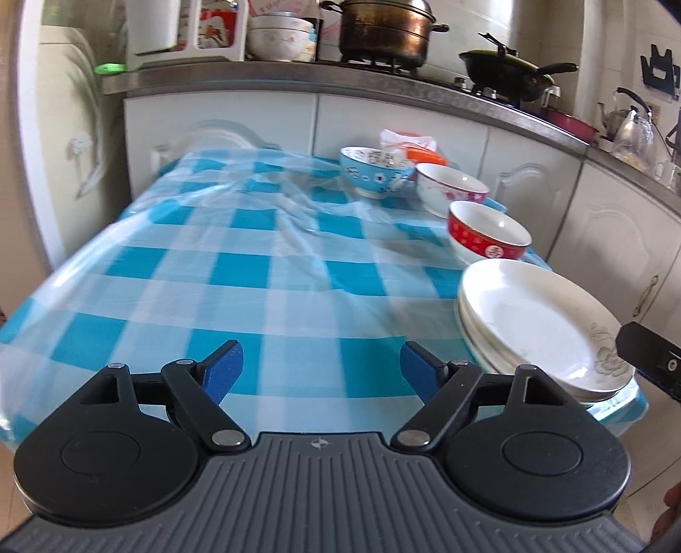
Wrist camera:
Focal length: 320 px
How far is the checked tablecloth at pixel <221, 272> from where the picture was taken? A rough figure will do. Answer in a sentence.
Looking through the camera, the checked tablecloth at pixel <221, 272> is about 29 cm away.
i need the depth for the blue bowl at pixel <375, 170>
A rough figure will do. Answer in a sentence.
The z-distance from the camera to the blue bowl at pixel <375, 170> is 47 cm.
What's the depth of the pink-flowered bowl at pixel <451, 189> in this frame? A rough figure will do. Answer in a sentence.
From the viewpoint of this photo, the pink-flowered bowl at pixel <451, 189> is 45 cm away.
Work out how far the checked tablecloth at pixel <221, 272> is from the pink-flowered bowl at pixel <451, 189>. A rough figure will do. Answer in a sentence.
The actual distance between the checked tablecloth at pixel <221, 272> and the pink-flowered bowl at pixel <451, 189> is close to 36 cm.
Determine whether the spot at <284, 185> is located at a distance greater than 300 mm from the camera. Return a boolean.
true
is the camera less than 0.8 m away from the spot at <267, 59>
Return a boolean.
true
